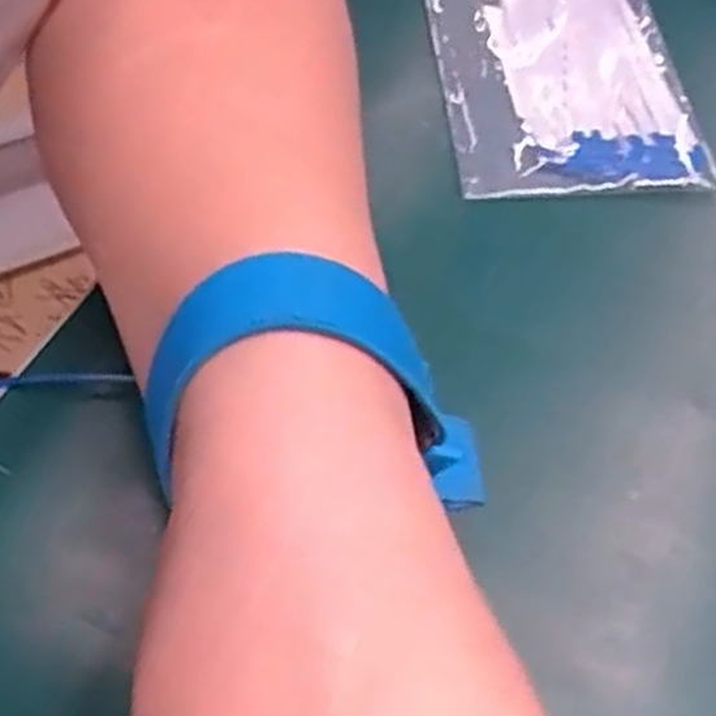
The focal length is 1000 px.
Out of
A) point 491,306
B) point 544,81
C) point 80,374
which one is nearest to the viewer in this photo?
point 80,374

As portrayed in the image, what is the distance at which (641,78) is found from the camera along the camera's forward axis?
0.313 metres

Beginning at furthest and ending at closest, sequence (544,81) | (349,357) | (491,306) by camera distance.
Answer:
1. (544,81)
2. (491,306)
3. (349,357)

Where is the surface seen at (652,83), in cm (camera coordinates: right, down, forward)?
(9.3, -8.6, 31.2)

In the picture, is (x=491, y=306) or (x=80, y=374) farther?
(x=491, y=306)

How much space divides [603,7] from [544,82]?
5.1 centimetres

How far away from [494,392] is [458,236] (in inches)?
1.93

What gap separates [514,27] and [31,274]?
0.475 m

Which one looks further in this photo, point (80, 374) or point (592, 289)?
point (592, 289)

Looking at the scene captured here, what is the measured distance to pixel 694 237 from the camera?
29.3 centimetres

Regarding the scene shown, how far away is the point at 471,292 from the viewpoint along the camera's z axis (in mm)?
282

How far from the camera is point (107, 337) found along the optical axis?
9.54 inches

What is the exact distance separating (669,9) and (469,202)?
0.642 ft

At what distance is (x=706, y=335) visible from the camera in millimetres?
280

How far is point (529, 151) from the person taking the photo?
30.2cm

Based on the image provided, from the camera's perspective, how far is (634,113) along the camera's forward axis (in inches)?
12.05

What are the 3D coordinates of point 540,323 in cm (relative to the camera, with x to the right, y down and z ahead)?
(5.1, -1.0, 28.0)

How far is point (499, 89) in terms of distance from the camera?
1.053 feet

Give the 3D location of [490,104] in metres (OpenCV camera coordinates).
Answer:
(0.042, -0.081, 0.317)

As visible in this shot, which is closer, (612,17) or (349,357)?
(349,357)

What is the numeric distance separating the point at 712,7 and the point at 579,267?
0.185 m

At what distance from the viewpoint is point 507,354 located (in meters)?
0.276

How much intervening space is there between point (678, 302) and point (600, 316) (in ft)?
0.079
